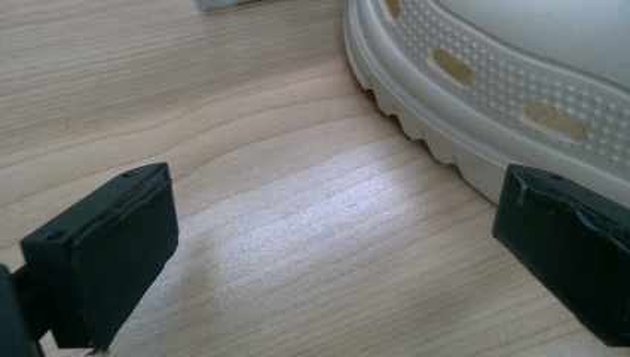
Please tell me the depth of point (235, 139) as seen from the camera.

From the look of it, point (235, 139) is 135 mm from the camera.

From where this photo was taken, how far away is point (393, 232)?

In camera coordinates, point (393, 232) has a depth of 123 mm.

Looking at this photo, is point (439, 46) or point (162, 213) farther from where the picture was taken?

Between point (439, 46) and point (162, 213), the greater distance from the camera belongs to point (439, 46).

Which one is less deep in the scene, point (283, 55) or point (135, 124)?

Between point (135, 124) and point (283, 55), the nearer to the camera turns out to be point (135, 124).

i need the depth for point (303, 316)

The camera is separated from point (303, 316) by 107 mm.

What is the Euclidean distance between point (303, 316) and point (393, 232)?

The vector from point (303, 316) to point (393, 232) has a length of 45 mm.

